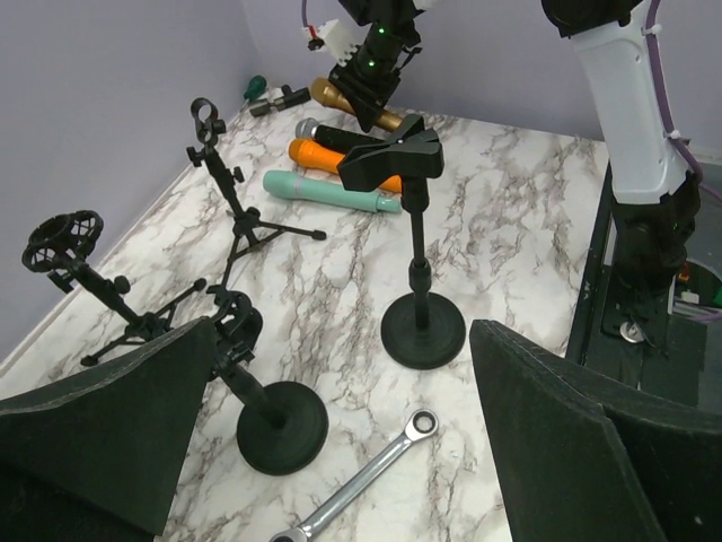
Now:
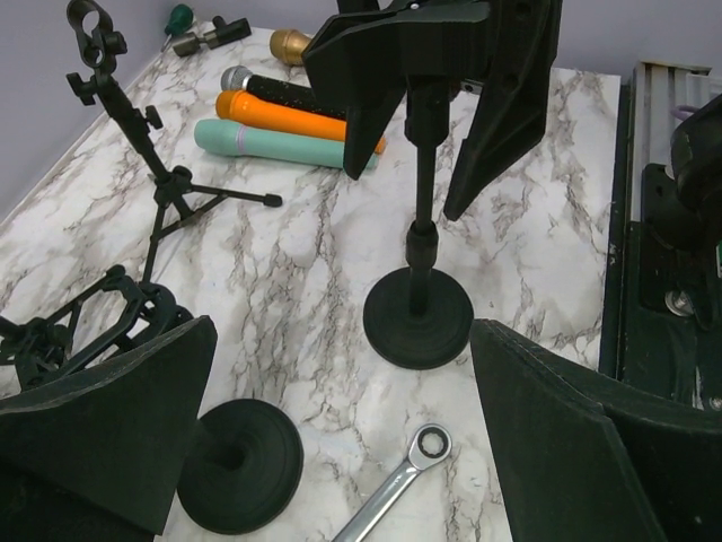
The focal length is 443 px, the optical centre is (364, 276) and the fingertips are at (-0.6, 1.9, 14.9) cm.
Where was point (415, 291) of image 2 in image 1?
[418, 310]
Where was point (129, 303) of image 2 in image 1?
[222, 301]
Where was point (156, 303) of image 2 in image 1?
[237, 304]
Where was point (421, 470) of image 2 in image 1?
[413, 441]
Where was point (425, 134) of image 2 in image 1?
[414, 206]
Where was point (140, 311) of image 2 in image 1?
[229, 308]
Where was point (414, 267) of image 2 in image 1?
[415, 291]
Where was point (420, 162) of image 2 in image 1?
[413, 222]
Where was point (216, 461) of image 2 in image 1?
[267, 418]
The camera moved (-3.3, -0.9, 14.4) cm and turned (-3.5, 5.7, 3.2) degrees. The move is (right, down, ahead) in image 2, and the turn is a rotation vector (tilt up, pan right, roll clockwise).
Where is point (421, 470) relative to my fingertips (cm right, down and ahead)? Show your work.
Same point in image 1: (413, 441)
Lens distortion: small
Without the rotation = (413, 441) rotated by (3.5, -5.7, -3.2) degrees = (376, 408)
Parallax in y = 408 − 470 = -62 px
Pixels from centre = 408 − 276 = 132 px
Depth = (focal length × move down − pixels from centre × move ahead) ÷ parallax = (443 × (-0.9) − 132 × 14.4) ÷ (-62) = (-398.7 − 1900.8) ÷ (-62) = -2299.5 ÷ (-62) = 37.1 cm
Right of the camera = (x − centre x) × depth ÷ focal length = (421 − 364) × 37.1 ÷ 443 = 4.8 cm
Down from the camera = (y − centre y) × depth ÷ focal length = (470 − 276) × 37.1 ÷ 443 = 16.2 cm
From the fingertips = (right, down, depth) − fingertips = (4.8, 16.2, 37.1) − (-0.6, 1.9, 14.9) = (5.4, 14.3, 22.2) cm
Between the fingers? no
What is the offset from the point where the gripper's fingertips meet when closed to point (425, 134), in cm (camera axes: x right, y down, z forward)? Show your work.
Same point in image 1: (414, 206)
Lens distortion: small
Without the rotation = (414, 206) rotated by (3.5, -5.7, -3.2) degrees = (365, 177)
Parallax in x = 365 − 425 = -60 px
Pixels from centre = 365 − 364 = 1 px
Depth = (focal length × move right − pixels from centre × move ahead) ÷ parallax = (443 × (-3.3) − 1 × 14.4) ÷ (-60) = (-1461.9 − 14.4) ÷ (-60) = -1476.3 ÷ (-60) = 24.6 cm
Right of the camera = (x − centre x) × depth ÷ focal length = (425 − 364) × 24.6 ÷ 443 = 3.4 cm
Down from the camera = (y − centre y) × depth ÷ focal length = (134 − 276) × 24.6 ÷ 443 = -7.9 cm
From the fingertips = (right, down, depth) − fingertips = (3.4, -7.9, 24.6) − (-0.6, 1.9, 14.9) = (4.0, -9.8, 9.7) cm
Between the fingers? no
